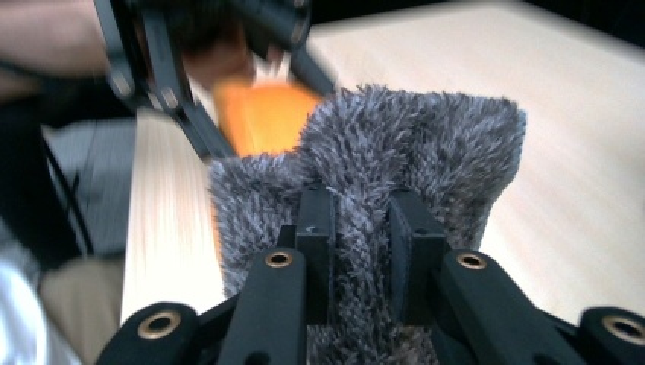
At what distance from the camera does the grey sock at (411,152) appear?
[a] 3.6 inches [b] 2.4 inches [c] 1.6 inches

a

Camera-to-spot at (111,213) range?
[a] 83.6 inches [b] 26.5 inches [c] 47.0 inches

c

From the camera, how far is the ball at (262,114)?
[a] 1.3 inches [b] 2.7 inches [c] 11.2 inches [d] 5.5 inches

d

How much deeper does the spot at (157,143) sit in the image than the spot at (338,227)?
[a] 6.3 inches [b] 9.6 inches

b

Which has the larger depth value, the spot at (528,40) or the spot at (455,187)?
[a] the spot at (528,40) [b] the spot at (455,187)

a

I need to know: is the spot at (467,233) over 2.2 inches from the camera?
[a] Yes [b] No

a

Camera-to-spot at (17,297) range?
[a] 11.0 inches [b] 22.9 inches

a

